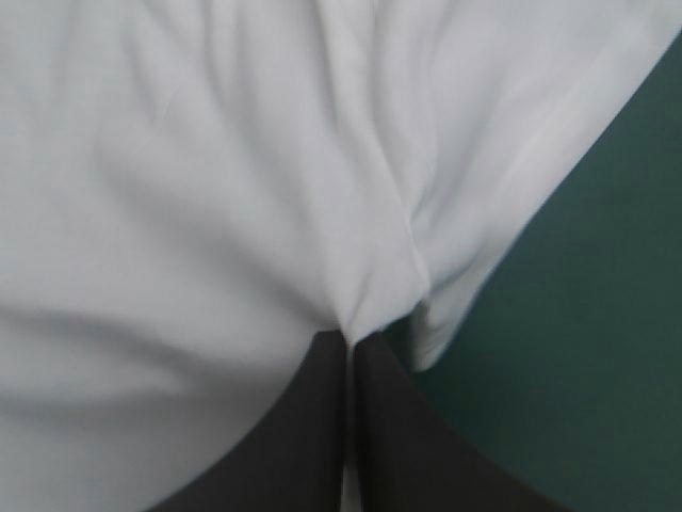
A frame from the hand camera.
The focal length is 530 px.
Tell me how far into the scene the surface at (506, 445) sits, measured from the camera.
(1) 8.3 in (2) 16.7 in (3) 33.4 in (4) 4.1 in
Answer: 1
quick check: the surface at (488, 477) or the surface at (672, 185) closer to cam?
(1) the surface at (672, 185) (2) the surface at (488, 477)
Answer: 2
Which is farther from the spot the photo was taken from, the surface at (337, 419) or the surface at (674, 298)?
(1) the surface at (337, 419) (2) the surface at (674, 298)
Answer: 2
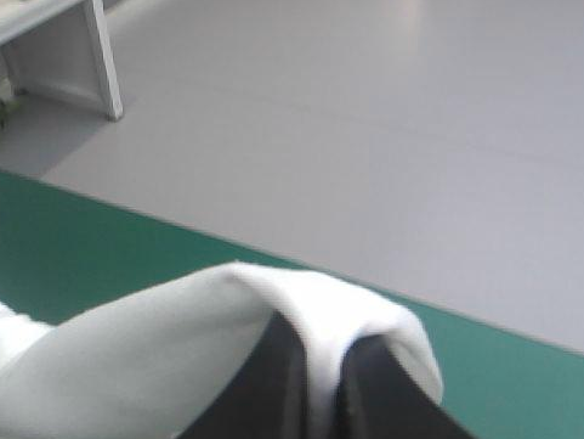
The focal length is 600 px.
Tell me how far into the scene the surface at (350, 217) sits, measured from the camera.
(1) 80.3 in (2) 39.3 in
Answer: 1
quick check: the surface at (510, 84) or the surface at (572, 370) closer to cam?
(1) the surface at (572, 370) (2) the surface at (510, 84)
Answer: 1
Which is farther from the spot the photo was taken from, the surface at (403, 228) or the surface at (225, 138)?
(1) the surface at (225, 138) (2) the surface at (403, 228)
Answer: 1
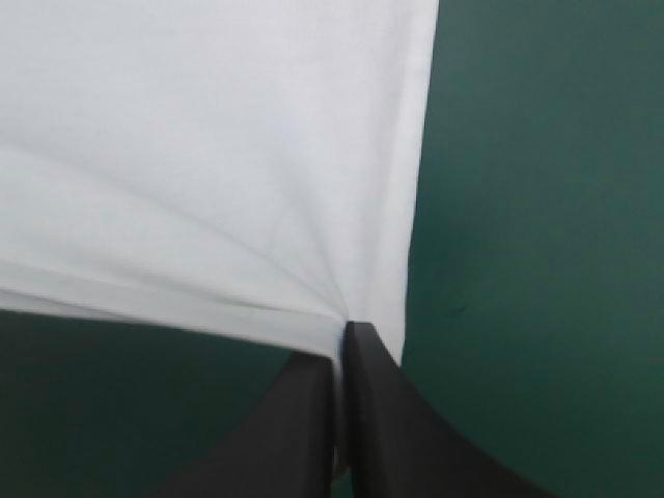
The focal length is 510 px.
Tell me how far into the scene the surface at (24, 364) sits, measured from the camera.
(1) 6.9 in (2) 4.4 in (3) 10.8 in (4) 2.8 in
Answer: 3
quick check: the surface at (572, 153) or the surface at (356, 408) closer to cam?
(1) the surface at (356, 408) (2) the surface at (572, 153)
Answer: 1
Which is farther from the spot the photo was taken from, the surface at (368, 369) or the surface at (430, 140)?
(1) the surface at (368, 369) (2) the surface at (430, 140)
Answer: 2
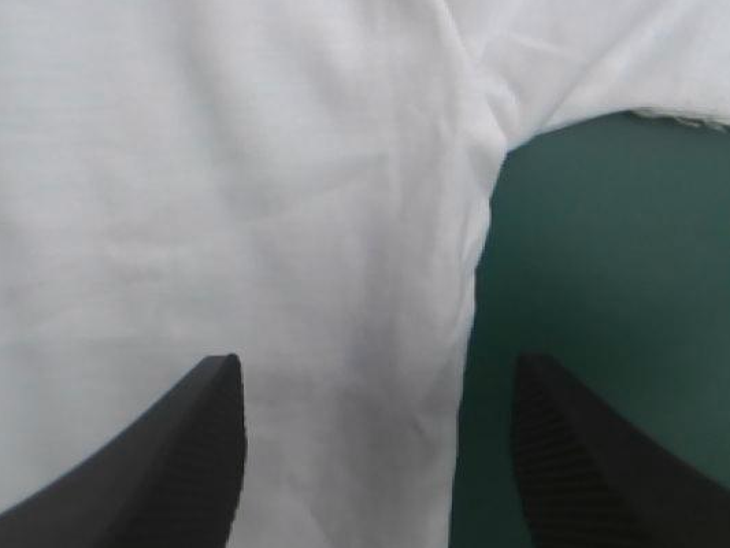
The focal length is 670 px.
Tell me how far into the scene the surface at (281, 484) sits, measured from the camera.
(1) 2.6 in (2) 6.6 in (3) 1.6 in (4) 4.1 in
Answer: 2
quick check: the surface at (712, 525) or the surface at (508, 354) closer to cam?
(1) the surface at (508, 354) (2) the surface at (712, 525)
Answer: 2
